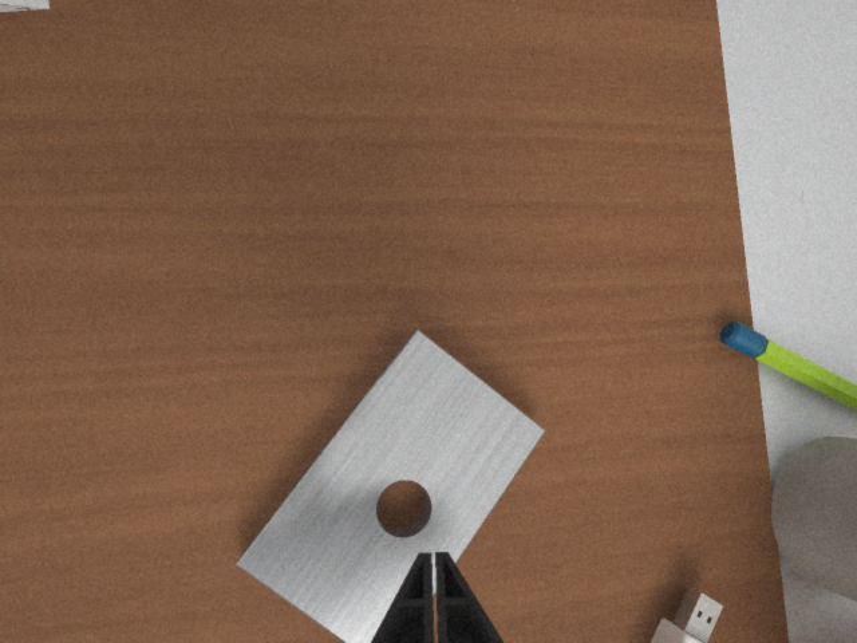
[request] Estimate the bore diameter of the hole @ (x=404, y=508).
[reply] 0.6 inches
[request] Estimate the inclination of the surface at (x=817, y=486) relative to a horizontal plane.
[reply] 90 deg
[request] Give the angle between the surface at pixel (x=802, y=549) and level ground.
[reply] 90 deg
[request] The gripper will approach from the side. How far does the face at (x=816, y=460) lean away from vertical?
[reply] 0 deg
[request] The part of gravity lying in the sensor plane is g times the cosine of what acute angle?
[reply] 77 deg
